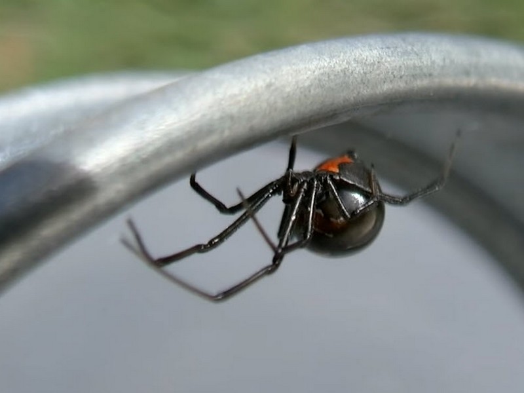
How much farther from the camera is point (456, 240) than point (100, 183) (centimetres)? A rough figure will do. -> 8 cm.
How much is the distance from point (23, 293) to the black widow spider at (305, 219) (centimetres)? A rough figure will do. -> 4 cm.
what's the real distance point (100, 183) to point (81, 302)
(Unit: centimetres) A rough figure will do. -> 8 cm.
